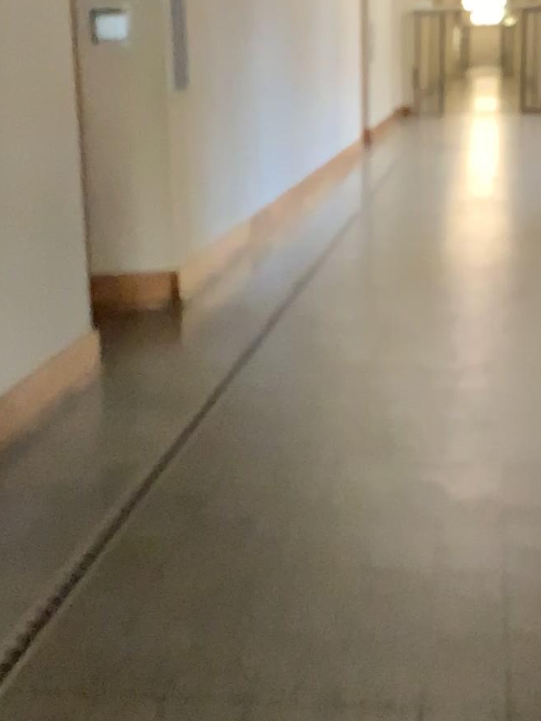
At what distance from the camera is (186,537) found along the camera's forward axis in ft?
13.5

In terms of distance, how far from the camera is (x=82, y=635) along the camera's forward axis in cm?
344

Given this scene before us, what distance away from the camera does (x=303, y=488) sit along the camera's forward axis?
4504 mm

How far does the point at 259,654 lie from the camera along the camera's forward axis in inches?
131

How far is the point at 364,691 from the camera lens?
10.2 feet
